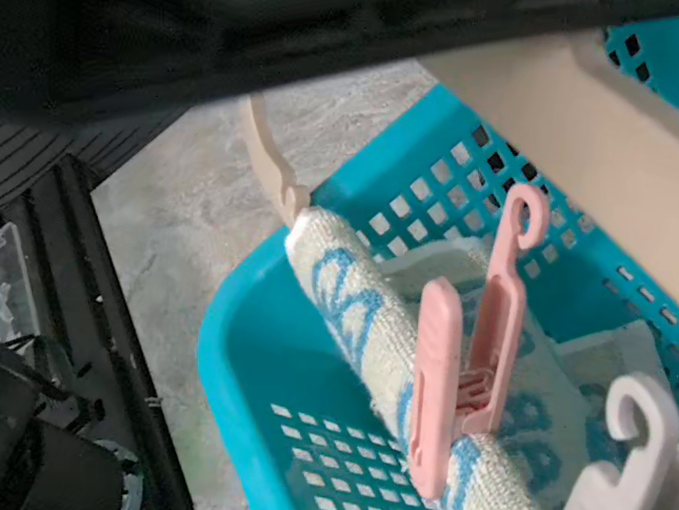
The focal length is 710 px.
Estimate the true distance between the spot at (462, 430) and the spot at (599, 488). (in centimetres) Reply in plain English. roughly 4.7 centimeters
How far is the spot at (599, 488) from me, looking through this camera? (in centimetres) Reply in plain English. That's 10.7 centimeters.
I'd like to know which is nearer the camera: the spot at (462, 430) or the spot at (433, 177). Reply in plain English. The spot at (462, 430).
is the spot at (485, 453) further away than 35 centimeters from cam No.
how far is it the spot at (485, 453) to the spot at (226, 231)
(in centimetres) Reply in plain English. About 35.4 centimeters, straight-line.
